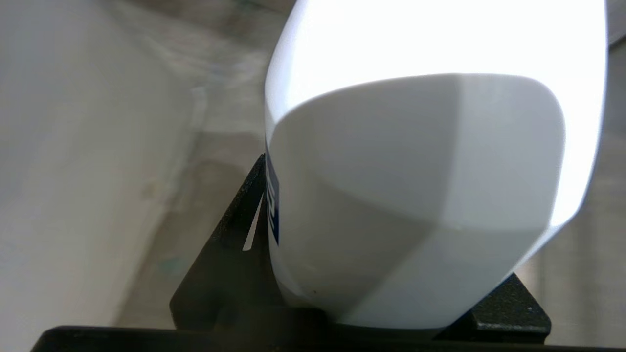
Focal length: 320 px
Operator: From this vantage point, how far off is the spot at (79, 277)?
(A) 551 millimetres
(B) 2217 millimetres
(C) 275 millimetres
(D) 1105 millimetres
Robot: C
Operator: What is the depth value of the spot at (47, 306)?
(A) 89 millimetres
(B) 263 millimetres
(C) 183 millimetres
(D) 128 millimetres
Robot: B
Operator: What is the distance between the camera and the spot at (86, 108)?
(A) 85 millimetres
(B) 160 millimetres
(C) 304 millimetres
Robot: C
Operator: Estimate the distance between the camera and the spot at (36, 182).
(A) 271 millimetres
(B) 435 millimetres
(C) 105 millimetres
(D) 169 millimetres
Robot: A
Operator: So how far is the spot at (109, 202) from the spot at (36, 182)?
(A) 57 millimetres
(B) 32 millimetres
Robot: A
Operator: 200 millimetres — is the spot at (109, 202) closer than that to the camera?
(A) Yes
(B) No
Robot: B
